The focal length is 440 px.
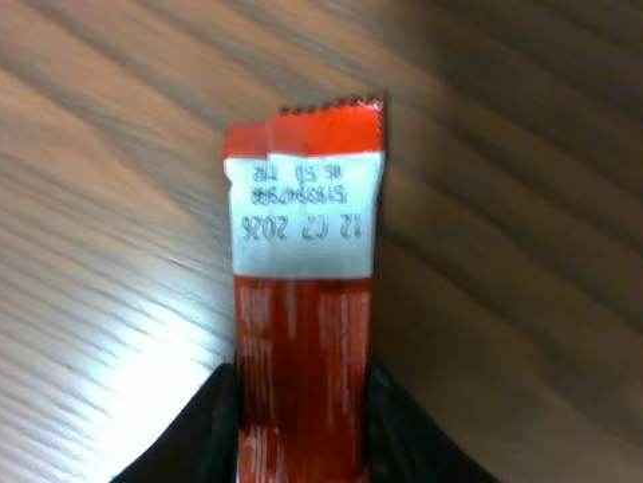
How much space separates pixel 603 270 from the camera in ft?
0.319

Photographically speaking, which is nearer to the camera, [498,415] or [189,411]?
[189,411]

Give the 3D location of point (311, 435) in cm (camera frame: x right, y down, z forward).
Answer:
(-0.2, 3.9, 8.7)

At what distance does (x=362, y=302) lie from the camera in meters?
0.089

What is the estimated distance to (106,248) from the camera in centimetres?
9.5

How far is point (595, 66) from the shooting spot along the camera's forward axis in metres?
0.095

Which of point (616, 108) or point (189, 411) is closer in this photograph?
point (189, 411)

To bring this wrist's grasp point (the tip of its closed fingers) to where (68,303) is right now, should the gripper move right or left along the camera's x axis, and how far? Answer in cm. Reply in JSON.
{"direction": "left", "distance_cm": 5.2}

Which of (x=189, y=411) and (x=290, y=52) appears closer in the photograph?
(x=189, y=411)

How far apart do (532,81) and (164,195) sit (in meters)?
0.083

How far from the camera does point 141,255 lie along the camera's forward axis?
0.095 metres

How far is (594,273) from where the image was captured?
0.319 ft

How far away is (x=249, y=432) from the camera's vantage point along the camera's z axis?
8.9 cm

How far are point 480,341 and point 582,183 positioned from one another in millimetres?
40

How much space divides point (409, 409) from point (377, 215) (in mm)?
41

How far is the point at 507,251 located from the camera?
3.81 inches

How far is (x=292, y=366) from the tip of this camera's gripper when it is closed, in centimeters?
1.2

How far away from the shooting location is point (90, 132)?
94mm

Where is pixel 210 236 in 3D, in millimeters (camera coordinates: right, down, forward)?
(-25, -1, 96)

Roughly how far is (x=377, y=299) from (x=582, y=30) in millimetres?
72

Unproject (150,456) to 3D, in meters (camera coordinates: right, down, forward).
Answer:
(-0.023, 0.029, 0.057)

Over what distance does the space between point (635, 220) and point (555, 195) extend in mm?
18

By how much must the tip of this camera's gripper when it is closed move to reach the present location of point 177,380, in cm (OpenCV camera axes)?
(-2.6, -0.3, 0.2)

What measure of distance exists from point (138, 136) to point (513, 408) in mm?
103
